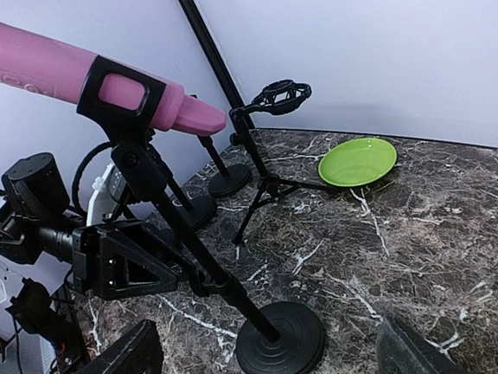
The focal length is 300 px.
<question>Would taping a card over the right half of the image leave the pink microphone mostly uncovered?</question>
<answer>yes</answer>
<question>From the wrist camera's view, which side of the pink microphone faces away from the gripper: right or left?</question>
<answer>left</answer>
